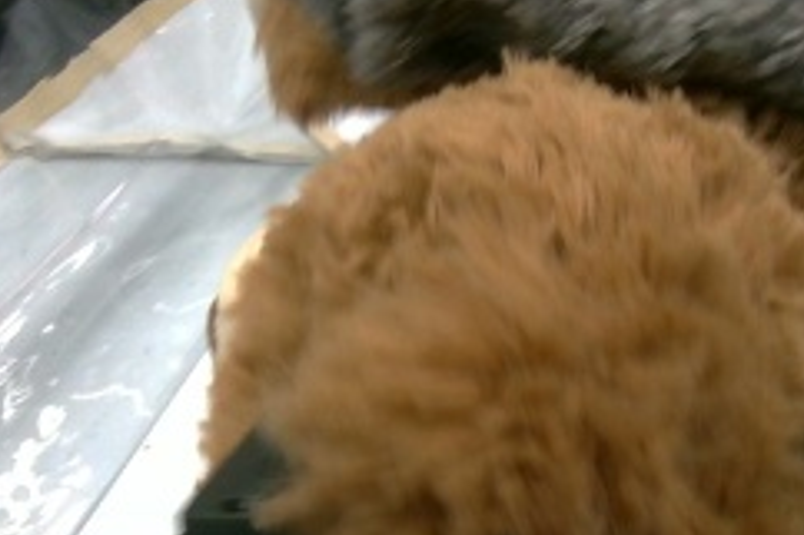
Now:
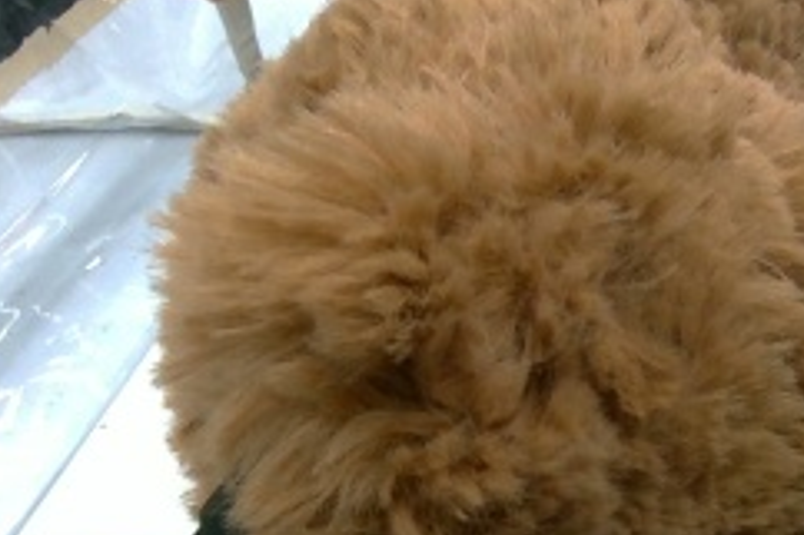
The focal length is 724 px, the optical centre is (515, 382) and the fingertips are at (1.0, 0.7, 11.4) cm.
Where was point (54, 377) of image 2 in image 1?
[100, 396]
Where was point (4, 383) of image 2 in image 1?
[52, 401]
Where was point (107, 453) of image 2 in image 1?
[152, 471]
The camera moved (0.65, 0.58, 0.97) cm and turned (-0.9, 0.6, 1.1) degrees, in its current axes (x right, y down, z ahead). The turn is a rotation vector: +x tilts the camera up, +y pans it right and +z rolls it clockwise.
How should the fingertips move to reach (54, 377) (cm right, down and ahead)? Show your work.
In image 1: (100, 396)
Lens distortion: small
Without the rotation = (100, 396) rotated by (0.9, -0.6, -1.1) degrees = (90, 393)
Shift in x = 90 - 54 = 36 px
Pixels from centre = 90 - 515 = -425 px
Depth = (focal length * move right - pixels from centre * move ahead) / shift = (724 * 0.65 - (-425) * 0.97) / 36 = (470.6 - (-412.25)) / 36 = 882.85 / 36 = 24.5 cm
Right of the camera = (x - centre x) * depth / focal length = (54 - 515) * 24.5 / 724 = -15.6 cm
Down from the camera = (y - centre y) * depth / focal length = (377 - 382) * 24.5 / 724 = -0.2 cm
Offset = (right, down, depth) - fingertips = (-15.6, -0.2, 24.5) - (1.0, 0.7, 11.4) = (-16.6, -0.9, 13.1) cm
Between the fingers? no
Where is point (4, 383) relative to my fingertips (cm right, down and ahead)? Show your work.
In image 1: (52, 401)
Lens distortion: small
Without the rotation = (52, 401) rotated by (0.9, -0.6, -1.1) degrees = (42, 399)
Shift in x = 42 - 4 = 38 px
Pixels from centre = 42 - 515 = -473 px
Depth = (focal length * move right - pixels from centre * move ahead) / shift = (724 * 0.65 - (-473) * 0.97) / 38 = (470.6 - (-458.81)) / 38 = 929.41 / 38 = 24.5 cm
Right of the camera: about -17.5 cm
Down from the camera: about 0.0 cm
Offset = (right, down, depth) - fingertips = (-17.5, 0.0, 24.5) - (1.0, 0.7, 11.4) = (-18.5, -0.7, 13.1) cm
Between the fingers? no
